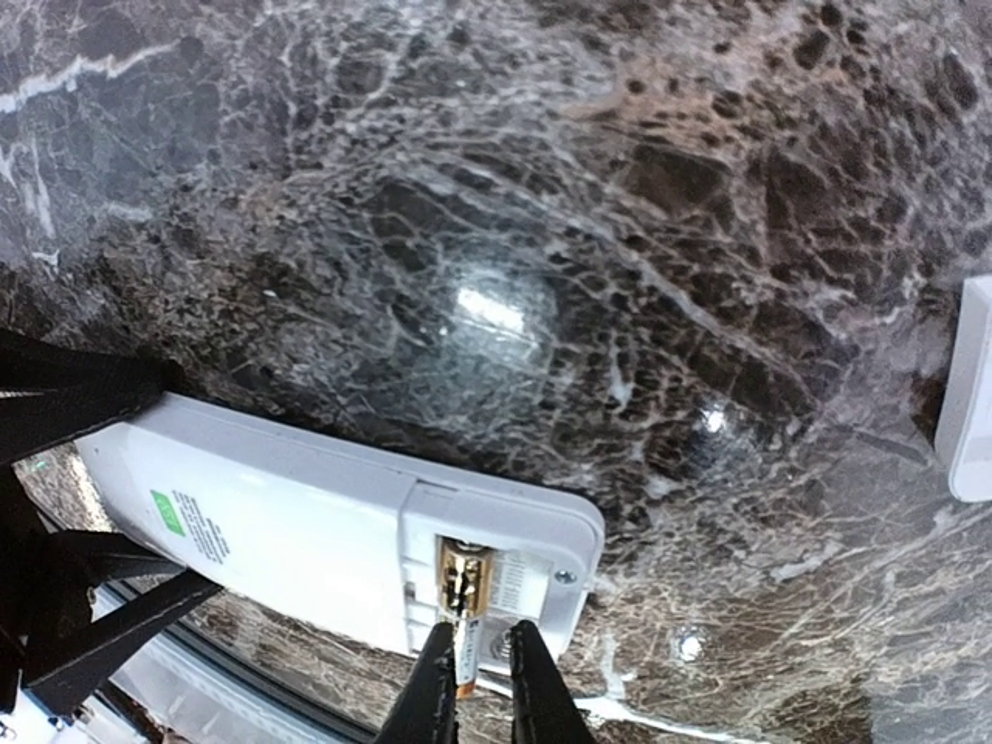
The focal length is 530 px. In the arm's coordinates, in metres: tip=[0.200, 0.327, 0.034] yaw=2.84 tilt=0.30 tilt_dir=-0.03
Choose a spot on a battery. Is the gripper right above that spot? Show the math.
Battery: at (467, 582)
Spot straight below the gripper: (491, 620)
Offset right in the picture ≈ -0.005 m
Offset up in the picture ≈ 0.012 m
Picture right, in the arm's axes = (cos(yaw), sin(yaw)) = (cos(2.84), sin(2.84)) = (-0.955, 0.297)
Picture up, in the arm's axes = (-sin(yaw), cos(yaw)) = (-0.297, -0.955)
Move = offset right * picture right + offset up * picture up = -0.005 * (-0.955, 0.297) + 0.012 * (-0.297, -0.955) = (0.001, -0.013) m
Target = tip + move = (0.200, 0.327) + (0.001, -0.013) = (0.201, 0.314) m
Distance to move = sqrt(0.001^2 + (-0.013)^2) = 0.013 m
Lined up (within 0.02 m)? 0.013 < 0.02, so yes
